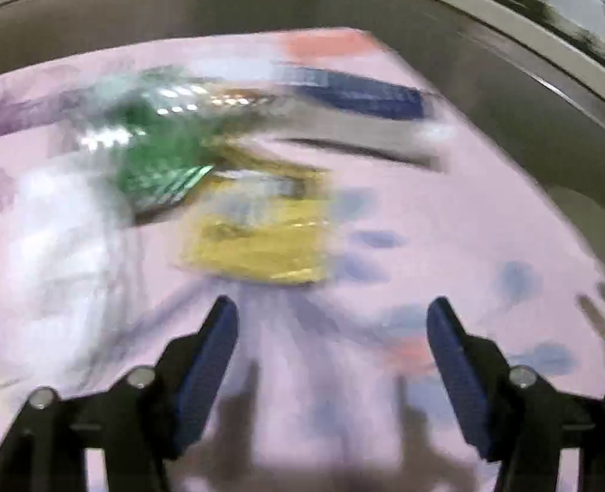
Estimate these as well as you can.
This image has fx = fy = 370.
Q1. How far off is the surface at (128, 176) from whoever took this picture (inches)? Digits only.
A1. 7.3

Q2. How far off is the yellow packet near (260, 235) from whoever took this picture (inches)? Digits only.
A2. 8.0

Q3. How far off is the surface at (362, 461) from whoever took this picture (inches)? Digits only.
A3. 5.7

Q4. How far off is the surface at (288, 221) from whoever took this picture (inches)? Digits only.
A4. 8.4

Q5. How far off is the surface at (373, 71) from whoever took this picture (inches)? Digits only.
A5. 14.8

